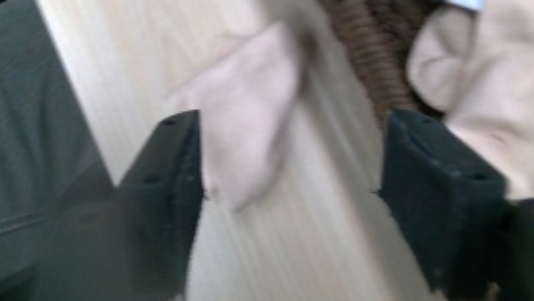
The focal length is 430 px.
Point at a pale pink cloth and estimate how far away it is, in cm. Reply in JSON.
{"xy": [243, 92], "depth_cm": 23.5}
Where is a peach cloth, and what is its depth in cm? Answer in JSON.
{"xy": [525, 83], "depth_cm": 20.9}
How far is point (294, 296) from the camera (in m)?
0.258
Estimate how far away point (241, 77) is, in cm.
23.3
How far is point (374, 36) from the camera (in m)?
0.139
